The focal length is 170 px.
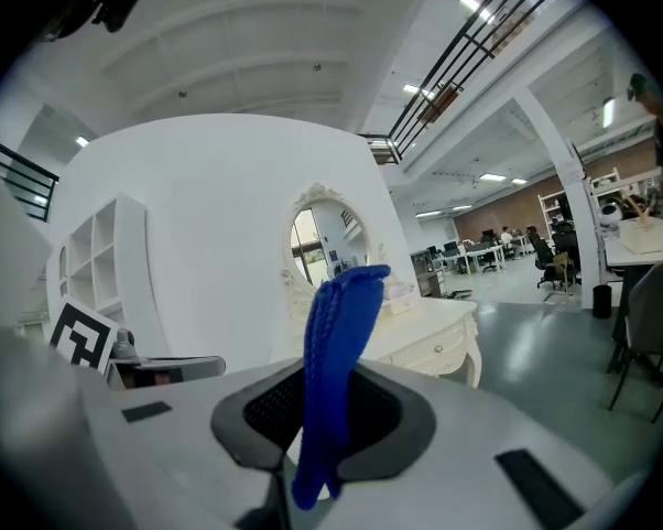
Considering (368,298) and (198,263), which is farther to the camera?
(198,263)

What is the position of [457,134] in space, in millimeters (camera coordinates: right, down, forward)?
(1697, -1774, 1602)

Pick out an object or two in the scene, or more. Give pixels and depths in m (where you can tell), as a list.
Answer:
- mirror [327,249]
- cloth [335,371]: 0.077 m

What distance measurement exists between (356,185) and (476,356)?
1147 millimetres

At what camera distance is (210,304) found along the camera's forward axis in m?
0.764

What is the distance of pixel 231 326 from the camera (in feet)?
2.532

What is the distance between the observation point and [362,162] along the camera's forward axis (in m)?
1.060

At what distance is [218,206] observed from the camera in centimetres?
81.9

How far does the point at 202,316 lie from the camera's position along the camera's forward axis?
2.455 ft

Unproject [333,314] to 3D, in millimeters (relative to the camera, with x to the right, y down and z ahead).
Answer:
(1, 27, 87)

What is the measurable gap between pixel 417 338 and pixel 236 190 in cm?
115.4

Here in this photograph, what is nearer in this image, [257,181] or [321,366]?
[321,366]

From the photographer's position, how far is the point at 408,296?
0.835m

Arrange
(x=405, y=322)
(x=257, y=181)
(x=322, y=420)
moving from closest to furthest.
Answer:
(x=322, y=420), (x=405, y=322), (x=257, y=181)

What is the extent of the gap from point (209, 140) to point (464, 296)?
450.5 centimetres

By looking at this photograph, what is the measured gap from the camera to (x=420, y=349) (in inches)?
20.64

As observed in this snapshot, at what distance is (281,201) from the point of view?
35.01 inches

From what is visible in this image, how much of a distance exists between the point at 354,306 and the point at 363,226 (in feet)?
3.007
